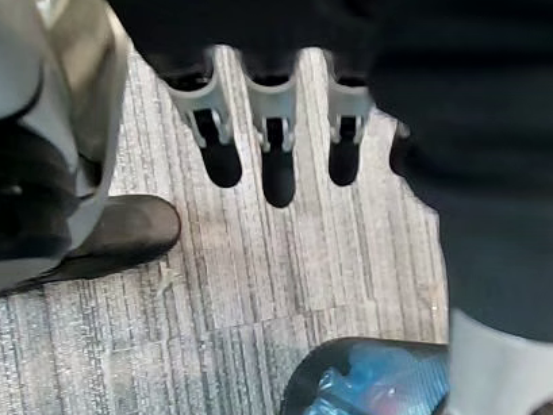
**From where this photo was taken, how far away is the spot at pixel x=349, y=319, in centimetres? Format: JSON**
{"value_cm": 48.7}

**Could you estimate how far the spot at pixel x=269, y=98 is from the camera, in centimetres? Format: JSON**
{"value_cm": 13.6}

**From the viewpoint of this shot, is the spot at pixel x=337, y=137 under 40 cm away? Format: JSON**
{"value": true}

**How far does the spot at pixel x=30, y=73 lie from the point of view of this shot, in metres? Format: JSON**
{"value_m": 0.104}

